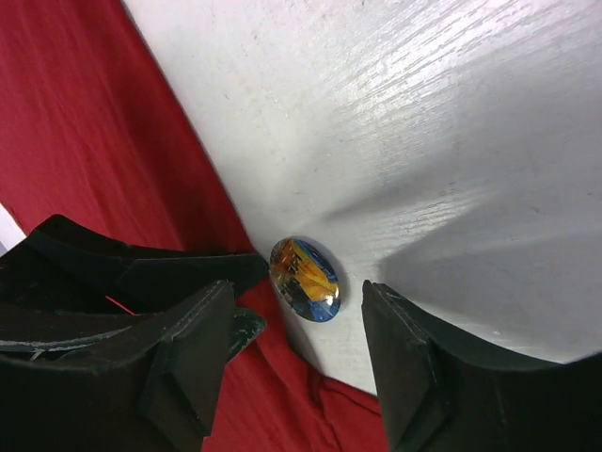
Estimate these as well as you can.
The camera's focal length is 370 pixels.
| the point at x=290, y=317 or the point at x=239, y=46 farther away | point at x=290, y=317 |
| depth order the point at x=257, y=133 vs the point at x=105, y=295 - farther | point at x=105, y=295 |
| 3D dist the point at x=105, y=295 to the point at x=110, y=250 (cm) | 2.5 |
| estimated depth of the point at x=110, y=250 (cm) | 18.9 |
